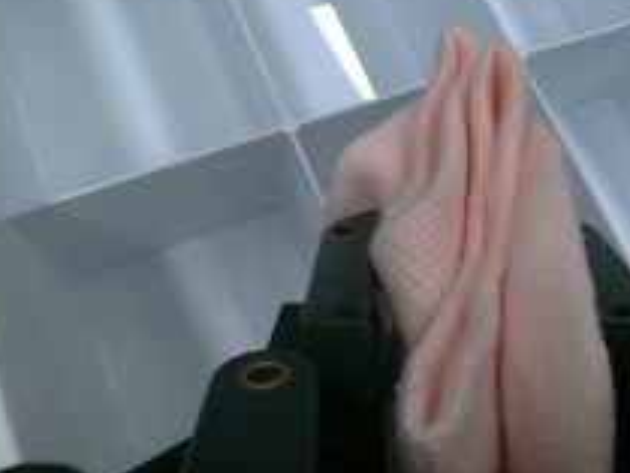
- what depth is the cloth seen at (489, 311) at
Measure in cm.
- Maybe 7.7 centimetres.
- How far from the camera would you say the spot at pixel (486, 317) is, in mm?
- Roughly 77 millimetres from the viewpoint.
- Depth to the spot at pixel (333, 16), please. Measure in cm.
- Estimated at 21.2 centimetres.
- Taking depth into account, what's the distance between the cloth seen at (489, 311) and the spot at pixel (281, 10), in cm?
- That's roughly 16.0 centimetres.
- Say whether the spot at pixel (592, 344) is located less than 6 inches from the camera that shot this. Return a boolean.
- True
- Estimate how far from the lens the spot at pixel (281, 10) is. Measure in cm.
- About 21.1 centimetres from the camera.
